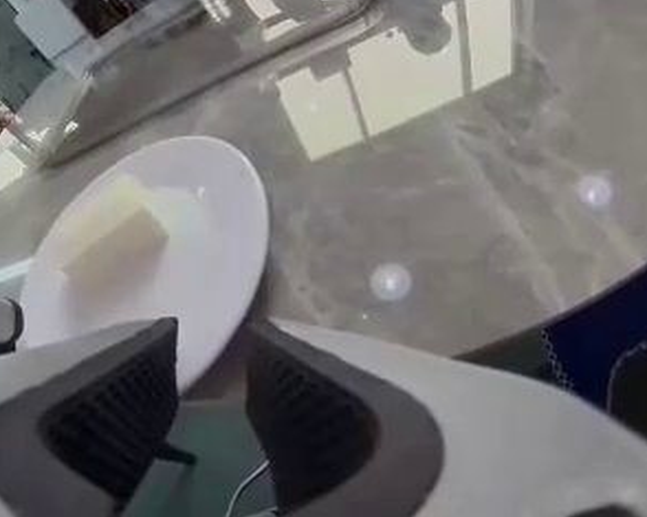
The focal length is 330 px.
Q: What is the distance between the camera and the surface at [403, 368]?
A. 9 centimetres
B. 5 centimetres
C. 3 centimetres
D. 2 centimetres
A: A
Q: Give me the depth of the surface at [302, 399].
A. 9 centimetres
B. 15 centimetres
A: A
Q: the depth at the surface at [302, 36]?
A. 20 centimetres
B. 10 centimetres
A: A
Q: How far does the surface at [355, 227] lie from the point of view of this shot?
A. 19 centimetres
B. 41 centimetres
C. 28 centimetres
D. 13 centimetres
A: D
